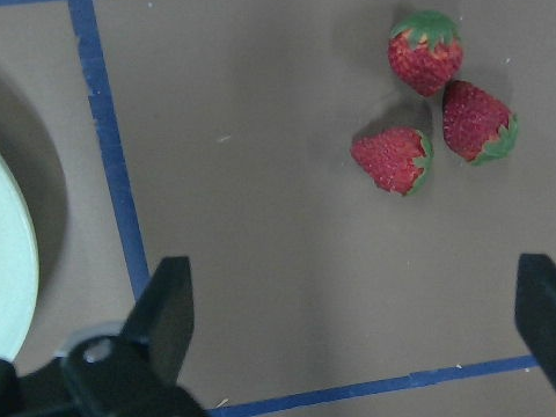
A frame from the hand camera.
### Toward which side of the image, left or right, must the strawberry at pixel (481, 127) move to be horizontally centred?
left

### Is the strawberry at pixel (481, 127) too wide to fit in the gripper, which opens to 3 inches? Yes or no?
no

